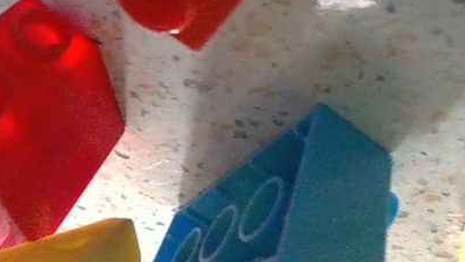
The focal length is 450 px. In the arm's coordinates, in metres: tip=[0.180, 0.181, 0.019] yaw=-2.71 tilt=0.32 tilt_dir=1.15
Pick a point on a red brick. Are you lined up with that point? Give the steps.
Red brick: pixel (14, 114)
Where the gripper would land: (299, 240)
Gap right in the image: about -0.045 m
Gap up in the image: about 0.035 m
Image right, in the arm's axes = (cos(yaw), sin(yaw)) = (cos(-2.71), sin(-2.71)) = (-0.908, -0.418)
Image up, in the arm's axes = (-sin(yaw), cos(yaw)) = (0.418, -0.908)
Move = gap right * image right + gap up * image up = -0.045 * (-0.908, -0.418) + 0.035 * (0.418, -0.908) = (0.055, -0.013) m
New position = tip + move = (0.180, 0.181) + (0.055, -0.013) = (0.235, 0.168) m
Distance to move = sqrt(0.055^2 + (-0.013)^2) = 0.057 m
Lined up (within 0.02 m)? 0.057 >= 0.02, so no
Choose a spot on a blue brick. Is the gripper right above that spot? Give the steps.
Blue brick: pixel (314, 207)
Where the gripper would land: (299, 240)
Gap right in the image: about 0.004 m
Gap up in the image: about 0.026 m
Image right, in the arm's axes = (cos(yaw), sin(yaw)) = (cos(-2.71), sin(-2.71)) = (-0.908, -0.418)
Image up, in the arm's axes = (-sin(yaw), cos(yaw)) = (0.418, -0.908)
Move = gap right * image right + gap up * image up = 0.004 * (-0.908, -0.418) + 0.026 * (0.418, -0.908) = (0.007, -0.025) m
New position = tip + move = (0.180, 0.181) + (0.007, -0.025) = (0.187, 0.156) m
Distance to move = sqrt(0.007^2 + (-0.025)^2) = 0.026 m
Lined up (within 0.02 m)? 0.026 >= 0.02, so no
